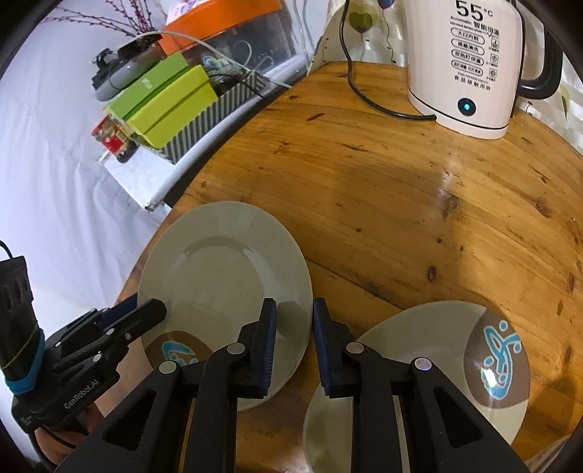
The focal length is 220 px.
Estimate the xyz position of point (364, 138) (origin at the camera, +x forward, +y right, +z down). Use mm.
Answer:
(200, 75, -110)

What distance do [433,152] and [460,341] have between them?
16.7 cm

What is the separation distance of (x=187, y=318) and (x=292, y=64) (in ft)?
1.679

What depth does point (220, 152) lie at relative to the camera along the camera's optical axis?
0.265 metres

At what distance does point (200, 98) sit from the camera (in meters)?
0.299

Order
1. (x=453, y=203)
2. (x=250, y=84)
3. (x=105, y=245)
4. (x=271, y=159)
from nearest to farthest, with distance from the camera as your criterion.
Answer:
(x=453, y=203) < (x=271, y=159) < (x=250, y=84) < (x=105, y=245)

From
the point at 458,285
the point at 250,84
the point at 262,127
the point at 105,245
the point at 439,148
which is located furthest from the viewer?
the point at 105,245

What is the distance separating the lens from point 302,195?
190mm

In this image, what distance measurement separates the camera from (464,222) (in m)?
0.134

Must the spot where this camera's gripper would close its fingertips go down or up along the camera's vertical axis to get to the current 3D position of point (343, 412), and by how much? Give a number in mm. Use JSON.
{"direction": "down", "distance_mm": 58}

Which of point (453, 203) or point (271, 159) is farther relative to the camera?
point (271, 159)

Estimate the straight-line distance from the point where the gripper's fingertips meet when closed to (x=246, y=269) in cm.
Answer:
4.2

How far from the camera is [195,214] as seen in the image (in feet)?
0.539

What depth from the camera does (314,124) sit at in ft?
0.764

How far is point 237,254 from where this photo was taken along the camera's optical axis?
0.154 meters

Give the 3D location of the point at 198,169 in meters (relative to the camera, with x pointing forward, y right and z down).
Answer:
(0.337, -0.155, -0.130)

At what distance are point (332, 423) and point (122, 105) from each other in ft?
1.567

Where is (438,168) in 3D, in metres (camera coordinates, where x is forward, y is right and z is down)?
(0.160, 0.133, -0.070)

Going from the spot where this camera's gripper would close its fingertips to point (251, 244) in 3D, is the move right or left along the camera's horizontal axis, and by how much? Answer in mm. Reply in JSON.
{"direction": "left", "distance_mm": 27}

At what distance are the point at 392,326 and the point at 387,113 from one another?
219 mm

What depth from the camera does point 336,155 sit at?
20.0cm

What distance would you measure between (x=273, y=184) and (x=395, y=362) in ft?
0.593

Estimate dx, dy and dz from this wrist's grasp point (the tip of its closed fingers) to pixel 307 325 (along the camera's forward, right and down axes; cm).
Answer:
(-1.2, 0.8, 0.7)

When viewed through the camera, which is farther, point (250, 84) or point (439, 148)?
point (250, 84)

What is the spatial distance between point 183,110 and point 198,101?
30 mm

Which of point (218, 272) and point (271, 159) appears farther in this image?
point (271, 159)

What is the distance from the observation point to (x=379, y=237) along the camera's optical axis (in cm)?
15.3
